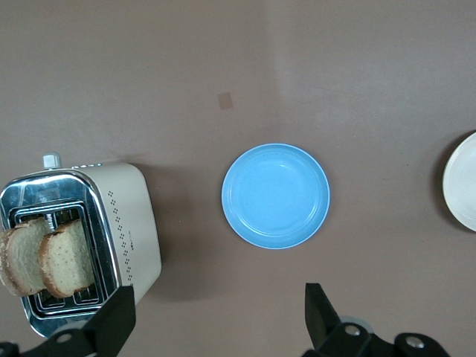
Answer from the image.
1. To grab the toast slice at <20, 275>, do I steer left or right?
left
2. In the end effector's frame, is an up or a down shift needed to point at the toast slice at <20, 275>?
down
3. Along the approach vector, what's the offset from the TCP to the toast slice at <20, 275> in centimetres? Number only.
20.8
